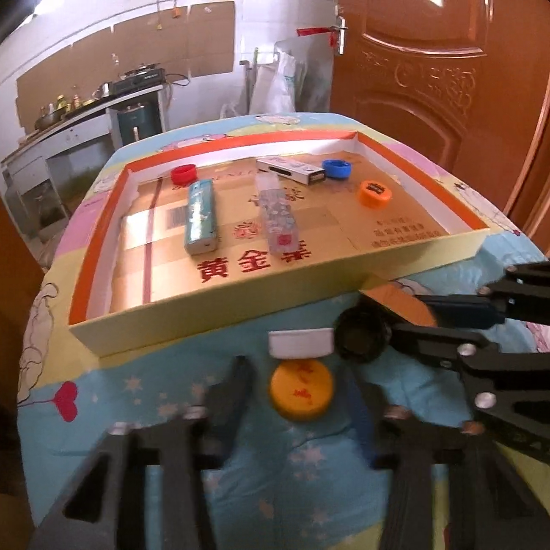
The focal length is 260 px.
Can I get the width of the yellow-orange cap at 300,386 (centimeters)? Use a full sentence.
Side to side, the width of the yellow-orange cap at 300,386 is about 2.9 centimeters.
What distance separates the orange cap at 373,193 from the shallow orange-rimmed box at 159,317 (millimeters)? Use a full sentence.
The orange cap at 373,193 and the shallow orange-rimmed box at 159,317 sit about 193 millimeters from each other.
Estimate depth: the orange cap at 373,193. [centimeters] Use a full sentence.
The range from the camera to the orange cap at 373,193 is 21.0 centimeters.
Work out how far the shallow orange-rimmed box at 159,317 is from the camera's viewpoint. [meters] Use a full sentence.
The camera sees the shallow orange-rimmed box at 159,317 at a depth of 0.115 meters.
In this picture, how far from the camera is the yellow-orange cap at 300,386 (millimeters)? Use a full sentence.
The yellow-orange cap at 300,386 lies at roughly 111 millimeters from the camera.
